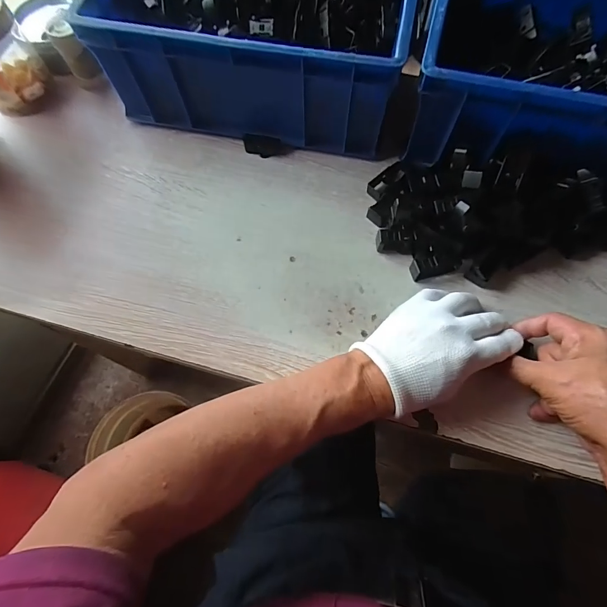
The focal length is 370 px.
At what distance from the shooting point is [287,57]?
353 mm

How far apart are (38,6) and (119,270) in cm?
40.1

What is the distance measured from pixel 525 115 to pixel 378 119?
141 millimetres

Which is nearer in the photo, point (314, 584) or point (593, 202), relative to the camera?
point (314, 584)

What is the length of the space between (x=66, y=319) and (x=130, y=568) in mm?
257

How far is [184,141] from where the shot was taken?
0.47 metres

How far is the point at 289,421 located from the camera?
0.951ft

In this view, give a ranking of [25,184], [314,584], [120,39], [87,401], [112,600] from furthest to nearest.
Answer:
[87,401], [25,184], [120,39], [314,584], [112,600]

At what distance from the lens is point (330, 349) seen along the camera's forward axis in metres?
0.37

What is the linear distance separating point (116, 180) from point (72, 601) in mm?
416

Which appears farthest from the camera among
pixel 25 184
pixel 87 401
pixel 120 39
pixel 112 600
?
pixel 87 401

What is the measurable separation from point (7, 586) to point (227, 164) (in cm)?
41.9

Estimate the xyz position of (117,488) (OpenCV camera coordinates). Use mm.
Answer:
(-121, 120, 242)

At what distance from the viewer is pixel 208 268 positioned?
407mm

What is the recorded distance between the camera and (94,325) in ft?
1.25

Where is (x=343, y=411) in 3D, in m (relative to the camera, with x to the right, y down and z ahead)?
(0.032, 0.087, 0.301)

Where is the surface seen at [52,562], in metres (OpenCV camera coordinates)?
(-0.137, 0.141, 0.202)

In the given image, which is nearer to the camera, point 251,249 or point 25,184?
point 251,249

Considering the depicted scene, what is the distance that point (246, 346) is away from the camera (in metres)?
0.37

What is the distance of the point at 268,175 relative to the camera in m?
0.46

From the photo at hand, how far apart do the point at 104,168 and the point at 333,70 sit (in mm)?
299

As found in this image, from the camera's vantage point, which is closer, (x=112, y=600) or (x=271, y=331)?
(x=112, y=600)

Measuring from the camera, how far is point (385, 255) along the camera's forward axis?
1.354 feet
